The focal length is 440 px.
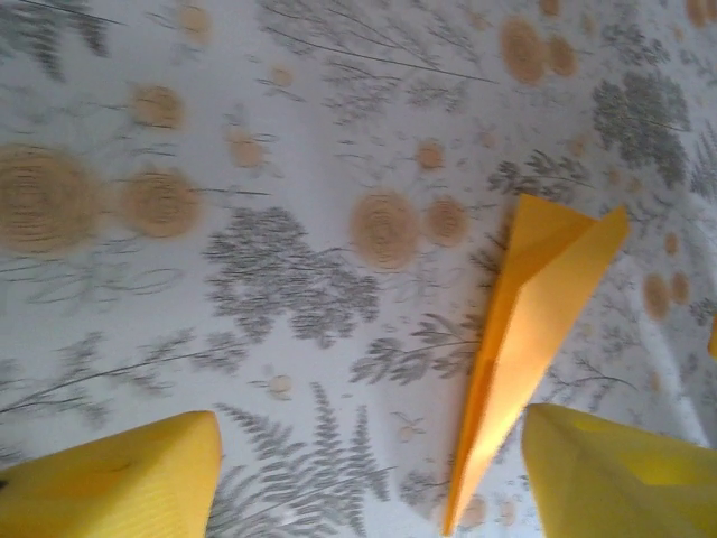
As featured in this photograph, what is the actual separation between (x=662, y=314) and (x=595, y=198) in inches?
4.75

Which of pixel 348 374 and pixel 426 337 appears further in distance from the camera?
pixel 426 337

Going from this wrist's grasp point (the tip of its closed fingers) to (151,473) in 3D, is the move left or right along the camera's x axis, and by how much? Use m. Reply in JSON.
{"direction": "left", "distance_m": 0.035}

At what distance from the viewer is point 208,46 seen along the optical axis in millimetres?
189

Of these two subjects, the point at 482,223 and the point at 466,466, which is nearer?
the point at 466,466

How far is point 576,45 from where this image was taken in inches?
12.82

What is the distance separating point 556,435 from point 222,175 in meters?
0.161

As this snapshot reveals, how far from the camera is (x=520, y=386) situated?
0.242m

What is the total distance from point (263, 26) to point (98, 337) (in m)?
0.154

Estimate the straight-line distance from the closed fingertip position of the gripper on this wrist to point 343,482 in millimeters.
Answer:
128

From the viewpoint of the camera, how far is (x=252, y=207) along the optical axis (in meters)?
0.193

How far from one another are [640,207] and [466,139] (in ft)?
0.618

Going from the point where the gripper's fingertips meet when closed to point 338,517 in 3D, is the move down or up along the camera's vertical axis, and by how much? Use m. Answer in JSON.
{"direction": "down", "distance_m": 0.080}

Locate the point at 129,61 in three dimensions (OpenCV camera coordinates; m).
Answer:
(-0.093, -0.083, 0.172)

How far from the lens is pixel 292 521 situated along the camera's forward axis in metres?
0.190

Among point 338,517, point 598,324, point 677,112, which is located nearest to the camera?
point 338,517

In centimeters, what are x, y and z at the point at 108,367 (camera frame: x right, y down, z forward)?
(-9.4, 3.6, 16.0)

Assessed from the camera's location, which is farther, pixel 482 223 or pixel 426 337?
pixel 482 223

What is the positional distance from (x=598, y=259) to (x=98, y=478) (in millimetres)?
273

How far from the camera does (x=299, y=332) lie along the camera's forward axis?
199mm

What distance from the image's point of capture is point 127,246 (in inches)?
6.57

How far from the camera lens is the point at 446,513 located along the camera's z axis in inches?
9.04

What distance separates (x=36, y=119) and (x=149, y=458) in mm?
147

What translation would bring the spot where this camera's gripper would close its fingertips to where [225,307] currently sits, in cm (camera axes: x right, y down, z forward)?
(-5.9, -1.8, 9.0)

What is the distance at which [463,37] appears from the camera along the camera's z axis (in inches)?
10.48

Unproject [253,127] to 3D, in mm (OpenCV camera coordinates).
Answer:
(-49, -64, 196)

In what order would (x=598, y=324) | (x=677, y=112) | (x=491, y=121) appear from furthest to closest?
(x=677, y=112), (x=598, y=324), (x=491, y=121)
